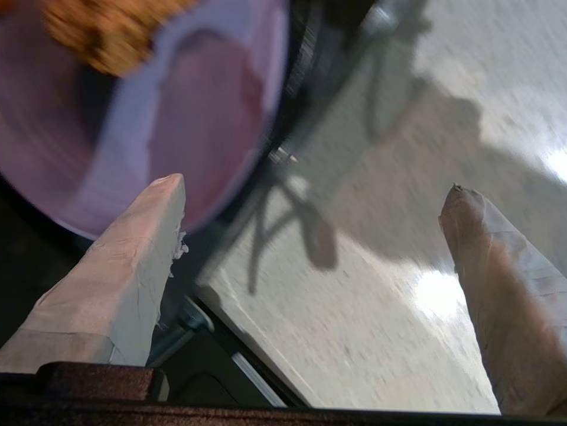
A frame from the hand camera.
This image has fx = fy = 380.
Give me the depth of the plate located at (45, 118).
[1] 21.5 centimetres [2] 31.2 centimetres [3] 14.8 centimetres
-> 1
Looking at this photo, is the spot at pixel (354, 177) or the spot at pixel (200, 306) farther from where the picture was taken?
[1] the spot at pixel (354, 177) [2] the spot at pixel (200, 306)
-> 2
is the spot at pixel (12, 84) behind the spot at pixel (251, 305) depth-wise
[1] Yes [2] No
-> 2
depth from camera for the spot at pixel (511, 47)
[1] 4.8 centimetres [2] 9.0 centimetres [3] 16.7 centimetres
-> 3
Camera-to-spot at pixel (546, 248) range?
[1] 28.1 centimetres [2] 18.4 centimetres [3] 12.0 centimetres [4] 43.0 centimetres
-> 2
